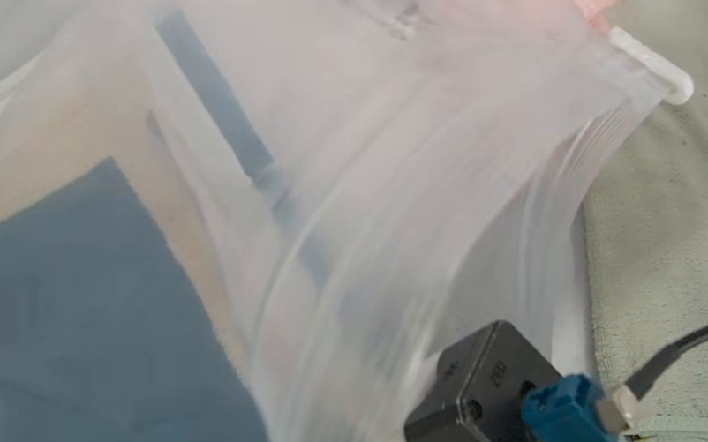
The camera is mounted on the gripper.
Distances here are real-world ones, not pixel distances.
The distance of pixel (546, 402) from pixel (639, 167) is about 12.0 inches.
How much farther pixel (693, 23) is than pixel (364, 434) from the camera: 11.2 inches.
The estimated depth of pixel (655, 140) from the camera is 16.7 inches.
The camera is separated from pixel (639, 167) by 16.3 inches.
Along the camera's viewing axis, pixel (558, 319) is 14.8 inches out.
The distance between the lens and pixel (546, 402) is 6.2 inches.
